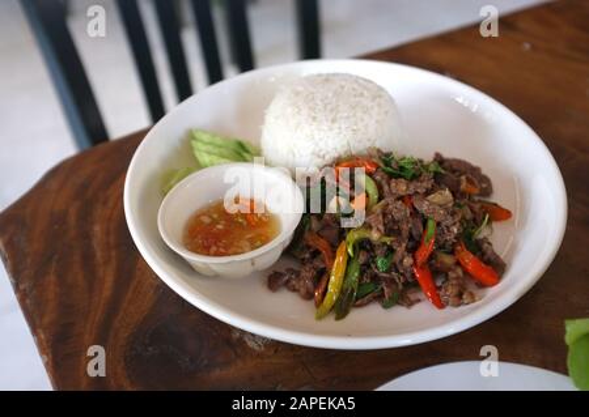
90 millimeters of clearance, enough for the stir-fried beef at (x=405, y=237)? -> no
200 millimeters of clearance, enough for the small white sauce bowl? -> yes
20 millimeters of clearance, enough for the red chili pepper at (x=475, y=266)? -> yes
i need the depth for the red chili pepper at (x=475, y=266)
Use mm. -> 483 millimeters
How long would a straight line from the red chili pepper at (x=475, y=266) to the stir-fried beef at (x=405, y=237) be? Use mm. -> 42 millimeters
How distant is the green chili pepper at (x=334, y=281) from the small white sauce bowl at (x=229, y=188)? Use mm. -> 97 millimeters
